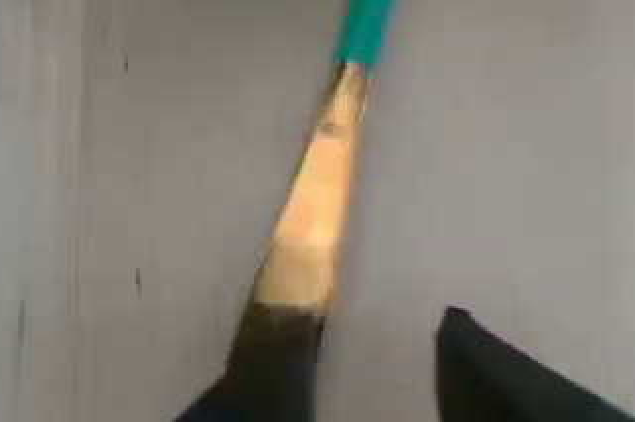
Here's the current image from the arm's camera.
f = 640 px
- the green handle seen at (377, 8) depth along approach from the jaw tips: 5.7 centimetres
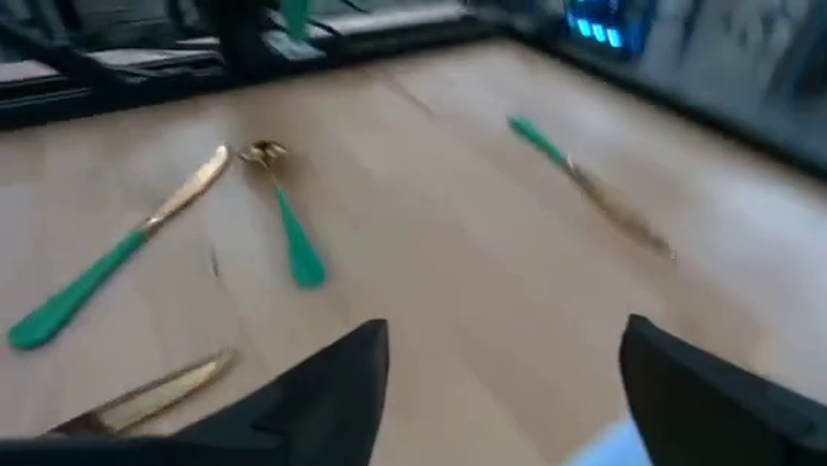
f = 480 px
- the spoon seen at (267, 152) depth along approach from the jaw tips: 34.1 centimetres
